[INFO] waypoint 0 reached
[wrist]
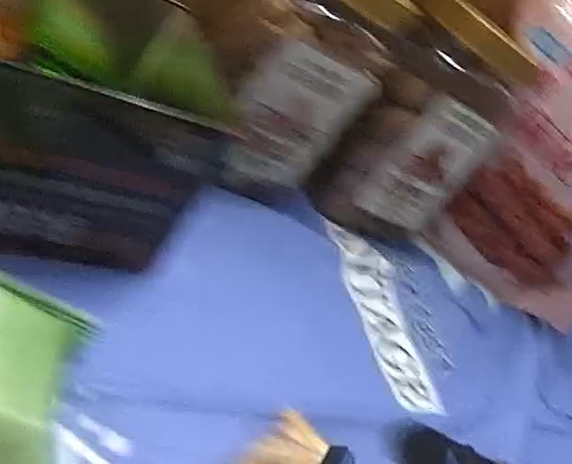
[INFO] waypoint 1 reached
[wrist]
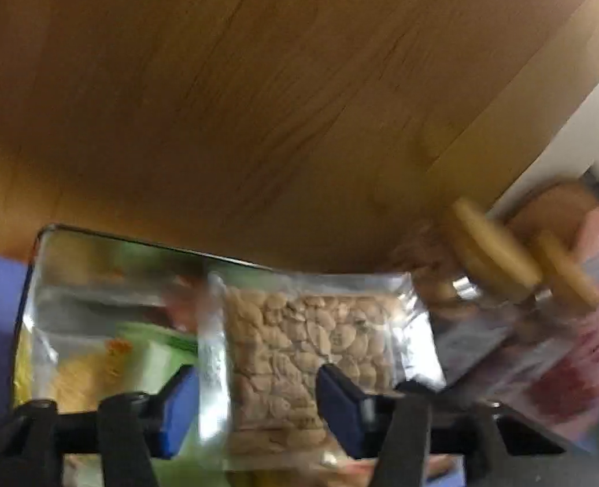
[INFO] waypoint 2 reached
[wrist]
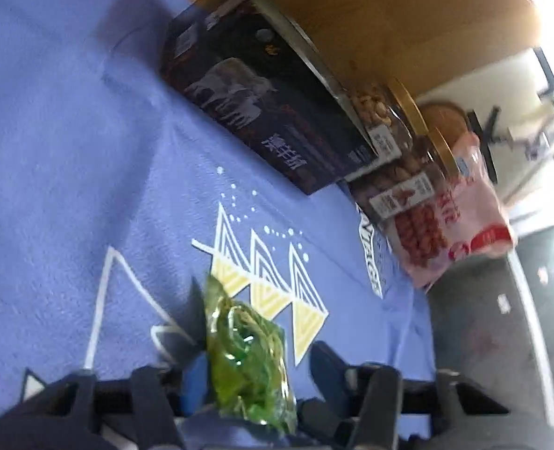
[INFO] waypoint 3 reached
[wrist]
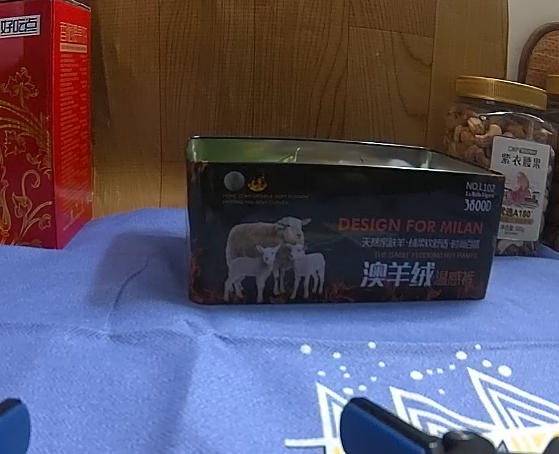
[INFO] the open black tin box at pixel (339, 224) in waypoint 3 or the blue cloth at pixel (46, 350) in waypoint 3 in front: the blue cloth
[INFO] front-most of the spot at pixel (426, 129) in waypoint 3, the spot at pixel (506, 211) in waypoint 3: the spot at pixel (506, 211) in waypoint 3
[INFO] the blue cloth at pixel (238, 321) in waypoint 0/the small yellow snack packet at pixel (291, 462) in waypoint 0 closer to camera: the small yellow snack packet
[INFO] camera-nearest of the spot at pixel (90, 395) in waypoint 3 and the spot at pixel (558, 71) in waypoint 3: the spot at pixel (90, 395) in waypoint 3
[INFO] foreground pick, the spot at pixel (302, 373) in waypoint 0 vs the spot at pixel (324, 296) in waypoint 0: the spot at pixel (302, 373) in waypoint 0
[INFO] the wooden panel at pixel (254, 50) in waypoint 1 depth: 21.3 cm
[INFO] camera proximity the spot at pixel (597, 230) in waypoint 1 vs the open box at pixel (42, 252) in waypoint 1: the open box at pixel (42, 252) in waypoint 1
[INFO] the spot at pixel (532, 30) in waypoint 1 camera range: 22.3 cm
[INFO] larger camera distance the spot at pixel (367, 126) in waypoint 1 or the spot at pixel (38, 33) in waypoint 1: the spot at pixel (367, 126) in waypoint 1
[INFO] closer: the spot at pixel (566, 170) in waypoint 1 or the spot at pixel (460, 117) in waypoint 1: the spot at pixel (460, 117) in waypoint 1
